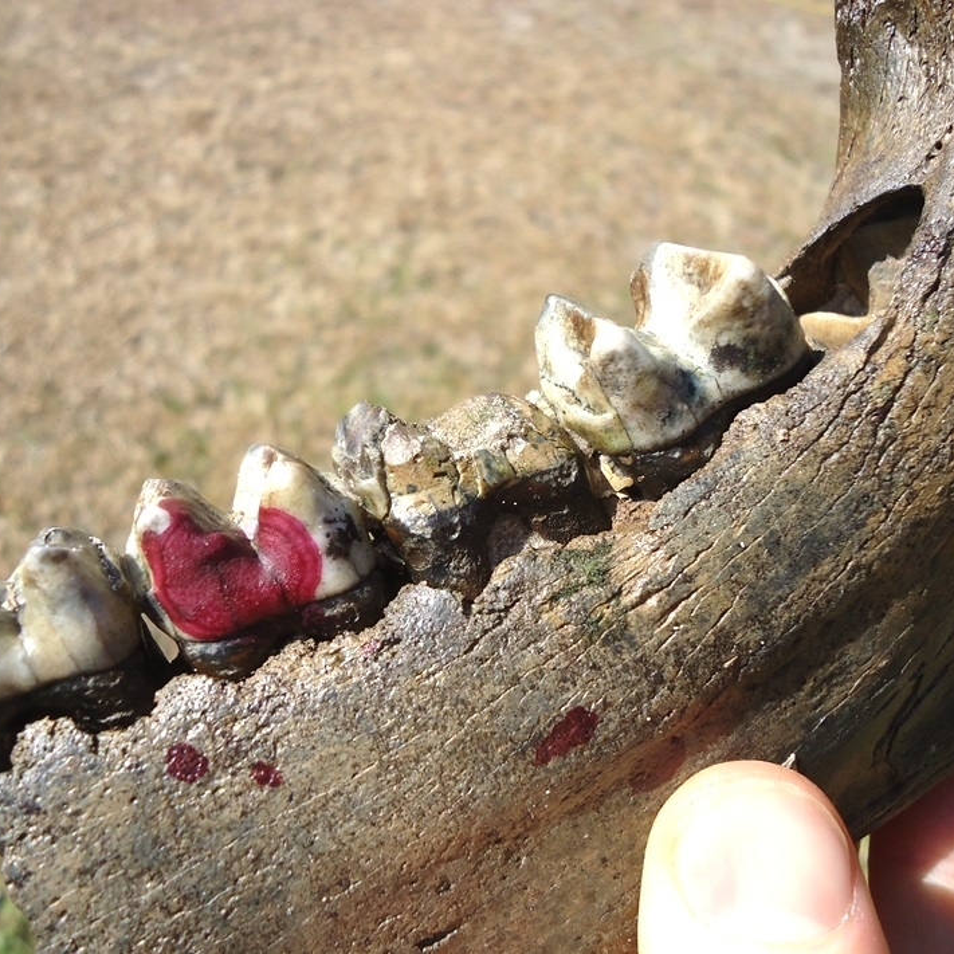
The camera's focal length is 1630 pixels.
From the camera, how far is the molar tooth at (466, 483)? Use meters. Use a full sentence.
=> The molar tooth at (466, 483) appears at a camera distance of 0.150 m.
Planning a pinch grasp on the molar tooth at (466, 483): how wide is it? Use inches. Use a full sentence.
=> The span of the molar tooth at (466, 483) from edge to edge is 0.9 in.
